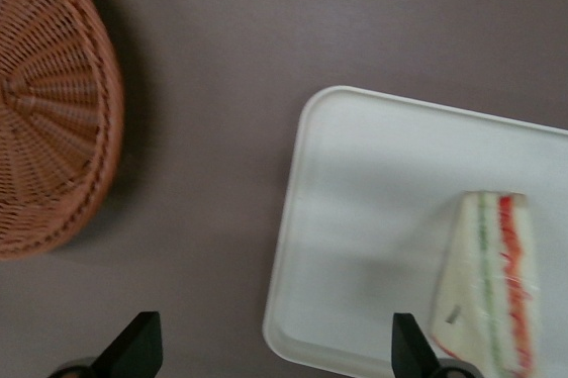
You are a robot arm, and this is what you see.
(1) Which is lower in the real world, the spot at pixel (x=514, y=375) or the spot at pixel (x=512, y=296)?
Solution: The spot at pixel (x=512, y=296) is lower.
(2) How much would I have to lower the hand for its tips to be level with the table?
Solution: I'd estimate 7.6 inches.
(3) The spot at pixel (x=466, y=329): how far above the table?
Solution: Its height is 2.4 inches.
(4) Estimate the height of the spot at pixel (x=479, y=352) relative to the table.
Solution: Its height is 3.1 inches.
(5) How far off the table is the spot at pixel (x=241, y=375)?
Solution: Its height is 0.0 inches.
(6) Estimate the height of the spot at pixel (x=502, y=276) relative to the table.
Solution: It's 2.1 inches up.
